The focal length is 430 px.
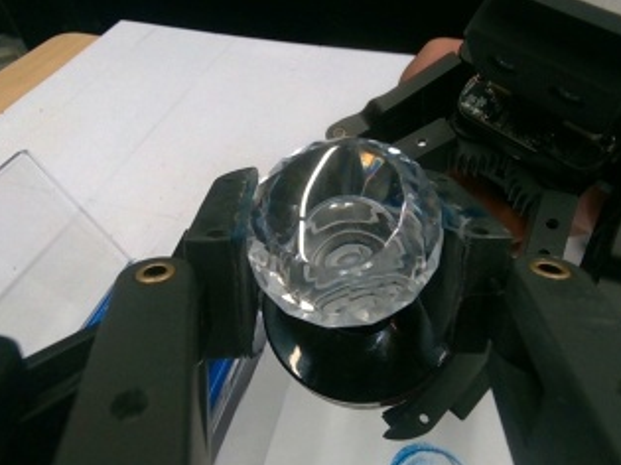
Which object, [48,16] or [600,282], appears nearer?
[600,282]

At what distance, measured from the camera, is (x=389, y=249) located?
0.263ft

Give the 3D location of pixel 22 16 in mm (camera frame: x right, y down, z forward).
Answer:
(-792, -594, 1168)

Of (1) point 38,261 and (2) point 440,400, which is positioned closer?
(2) point 440,400

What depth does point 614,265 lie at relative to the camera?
11.7 cm

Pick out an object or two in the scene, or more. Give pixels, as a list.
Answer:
- clear faceted crystal knob (345, 237)

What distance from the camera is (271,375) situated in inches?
8.86

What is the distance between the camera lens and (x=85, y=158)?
34.8cm

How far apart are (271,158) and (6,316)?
0.206 metres

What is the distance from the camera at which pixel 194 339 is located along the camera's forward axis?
0.206ft

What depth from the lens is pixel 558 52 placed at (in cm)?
10.0

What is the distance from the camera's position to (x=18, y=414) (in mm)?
60

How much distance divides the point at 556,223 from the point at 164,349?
11.8 cm

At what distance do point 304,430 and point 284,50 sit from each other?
0.400m

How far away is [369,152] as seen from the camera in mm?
87

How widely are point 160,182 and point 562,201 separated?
277mm

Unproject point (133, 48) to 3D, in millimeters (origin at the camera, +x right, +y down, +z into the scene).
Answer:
(-199, -207, 478)

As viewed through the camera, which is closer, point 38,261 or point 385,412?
point 385,412
